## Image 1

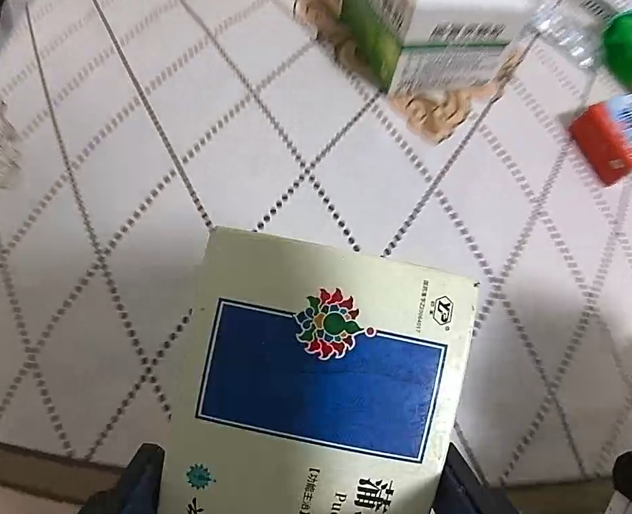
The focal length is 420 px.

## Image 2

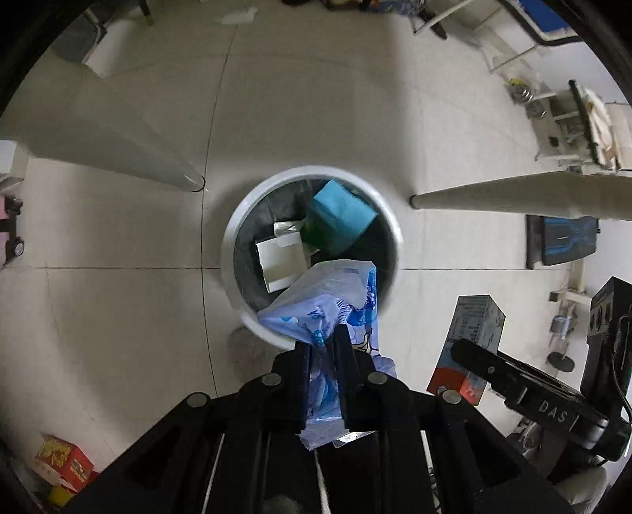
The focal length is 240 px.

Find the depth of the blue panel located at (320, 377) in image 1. About 3.7 in.
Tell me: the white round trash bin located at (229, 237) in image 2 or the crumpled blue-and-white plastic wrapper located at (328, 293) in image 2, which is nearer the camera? The crumpled blue-and-white plastic wrapper.
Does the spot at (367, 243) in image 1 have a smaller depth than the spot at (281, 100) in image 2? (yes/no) Yes.
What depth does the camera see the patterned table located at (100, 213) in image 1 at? About 8.5 in.
